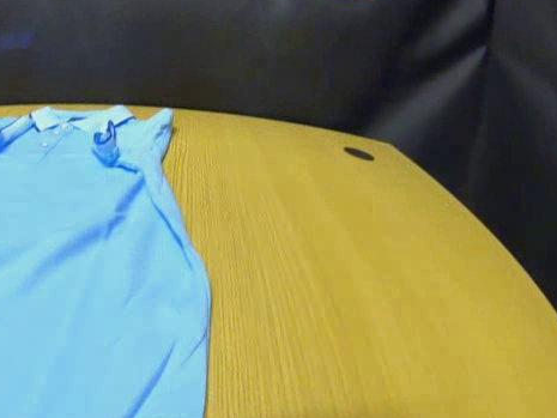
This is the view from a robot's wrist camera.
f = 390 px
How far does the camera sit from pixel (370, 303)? 28 cm
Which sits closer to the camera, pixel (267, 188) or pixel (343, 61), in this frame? pixel (267, 188)
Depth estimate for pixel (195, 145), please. 52 cm
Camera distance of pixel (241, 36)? 67 cm
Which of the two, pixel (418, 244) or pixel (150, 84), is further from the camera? pixel (150, 84)
